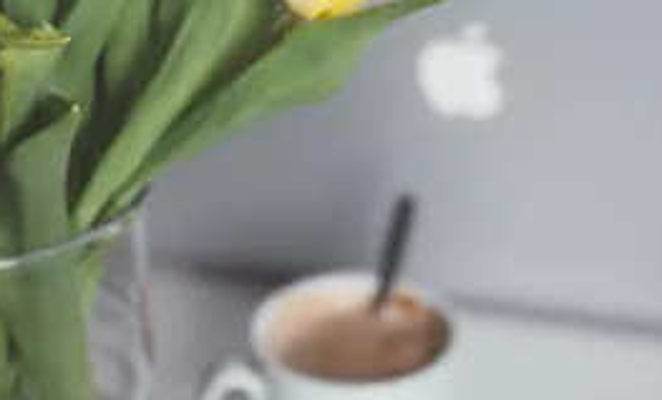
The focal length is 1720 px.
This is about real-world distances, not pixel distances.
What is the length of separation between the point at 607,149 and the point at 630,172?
0.02 meters

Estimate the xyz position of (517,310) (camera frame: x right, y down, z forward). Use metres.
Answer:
(0.11, 0.06, 1.01)

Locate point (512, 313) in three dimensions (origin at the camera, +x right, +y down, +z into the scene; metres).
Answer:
(0.11, 0.07, 1.02)

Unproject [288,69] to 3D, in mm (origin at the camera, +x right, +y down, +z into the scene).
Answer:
(-17, -52, 686)

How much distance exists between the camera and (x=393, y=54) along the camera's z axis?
3.02 feet

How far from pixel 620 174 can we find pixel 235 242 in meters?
0.24

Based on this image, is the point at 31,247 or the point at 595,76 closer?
the point at 31,247

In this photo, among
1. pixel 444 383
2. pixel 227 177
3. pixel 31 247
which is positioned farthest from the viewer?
pixel 227 177

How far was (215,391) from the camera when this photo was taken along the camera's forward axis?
2.87ft

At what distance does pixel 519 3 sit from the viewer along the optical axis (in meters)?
0.88

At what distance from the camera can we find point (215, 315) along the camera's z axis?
1030mm

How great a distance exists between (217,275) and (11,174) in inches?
16.2

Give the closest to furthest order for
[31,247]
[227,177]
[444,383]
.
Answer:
[31,247], [444,383], [227,177]

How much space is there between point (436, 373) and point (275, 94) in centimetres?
21

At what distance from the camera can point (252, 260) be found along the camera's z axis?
104 centimetres

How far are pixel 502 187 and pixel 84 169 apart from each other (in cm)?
31

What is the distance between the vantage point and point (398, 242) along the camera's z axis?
3.06 ft

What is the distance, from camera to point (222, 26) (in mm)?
684

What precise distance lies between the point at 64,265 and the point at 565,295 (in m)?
0.38

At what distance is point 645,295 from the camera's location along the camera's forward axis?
0.98 meters

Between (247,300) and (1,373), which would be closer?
(1,373)

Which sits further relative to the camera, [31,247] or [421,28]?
[421,28]

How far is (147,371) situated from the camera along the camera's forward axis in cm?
82
